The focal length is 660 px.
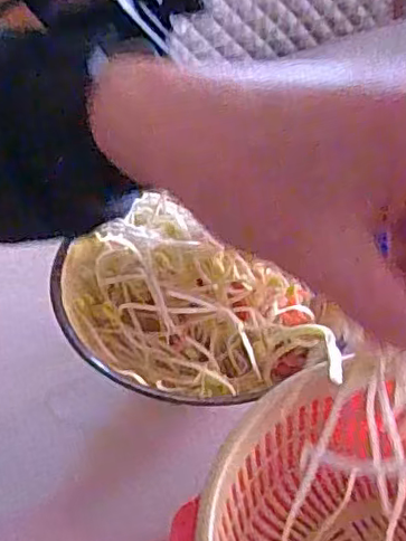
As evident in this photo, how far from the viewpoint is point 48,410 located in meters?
0.420

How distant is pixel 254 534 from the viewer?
1.157 feet

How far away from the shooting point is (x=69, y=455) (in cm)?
40.1

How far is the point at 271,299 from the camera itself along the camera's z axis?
38.8 cm

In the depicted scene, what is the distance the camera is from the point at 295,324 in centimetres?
38.8

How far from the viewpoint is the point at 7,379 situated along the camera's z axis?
0.437 m

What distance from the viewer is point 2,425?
0.417 meters

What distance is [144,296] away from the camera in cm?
40.4

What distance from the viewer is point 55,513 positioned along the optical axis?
379 millimetres
